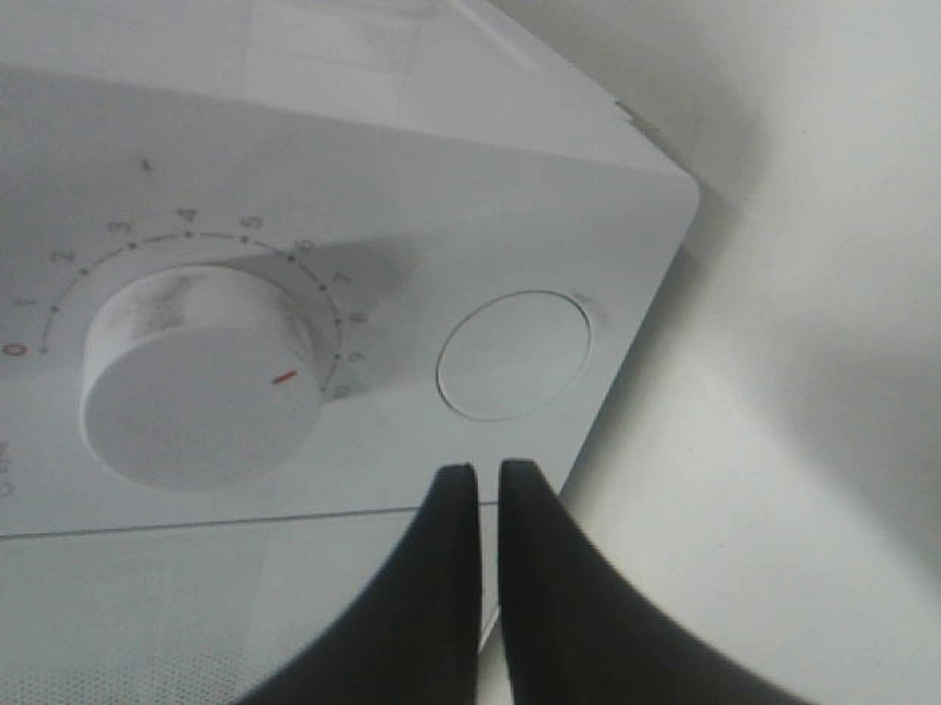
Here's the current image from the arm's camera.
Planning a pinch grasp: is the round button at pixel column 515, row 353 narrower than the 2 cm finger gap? no
